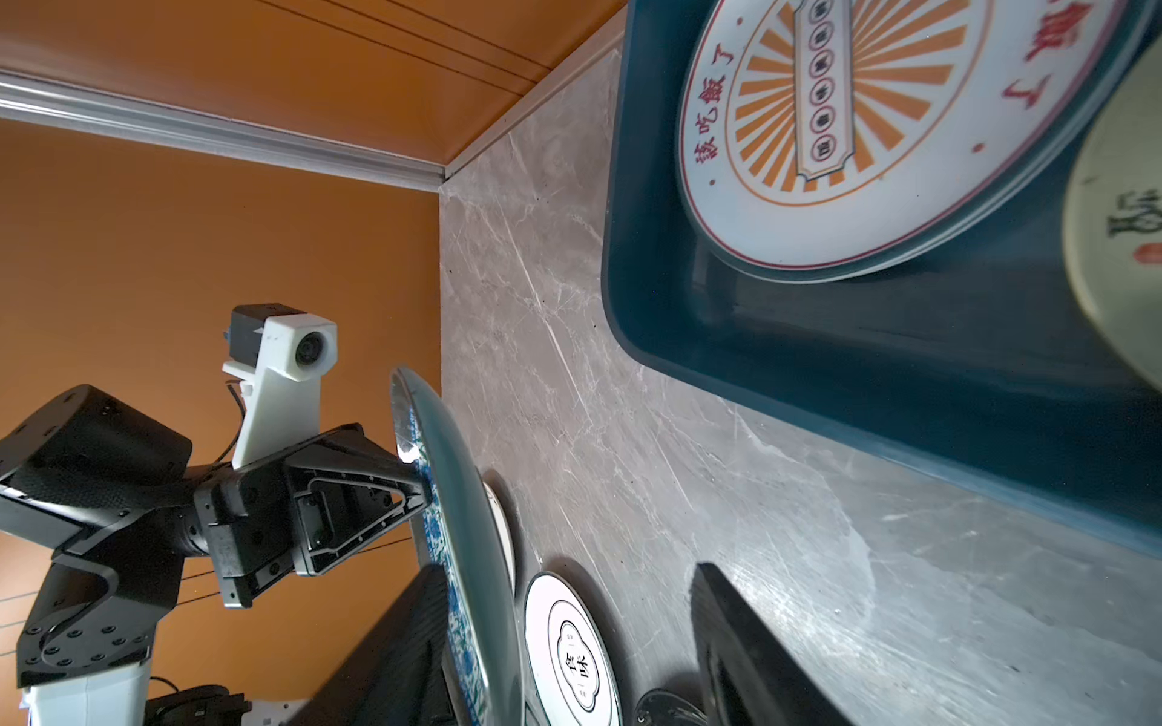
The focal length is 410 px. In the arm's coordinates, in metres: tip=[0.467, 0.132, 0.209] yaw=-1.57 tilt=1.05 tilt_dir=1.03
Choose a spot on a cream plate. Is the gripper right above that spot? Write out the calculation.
Cream plate: at (861, 112)
Going straight down, the gripper lands at: (887, 456)
Offset right in the picture ≈ 0.001 m
Offset up in the picture ≈ 0.150 m
Picture right, in the arm's axes = (cos(yaw), sin(yaw)) = (cos(-1.57), sin(-1.57)) = (0.001, -1.000)
Picture up, in the arm's axes = (-sin(yaw), cos(yaw)) = (1.000, 0.001)
Move = offset right · picture right + offset up · picture up = 0.001 · (0.001, -1.000) + 0.150 · (1.000, 0.001) = (0.150, -0.001) m
Target = tip + move = (0.467, 0.132) + (0.150, -0.001) = (0.617, 0.131) m
Distance to move = √(0.150² + (-0.001)²) = 0.150 m
Lined up (within 0.02 m)? 0.150 ≥ 0.02, so no
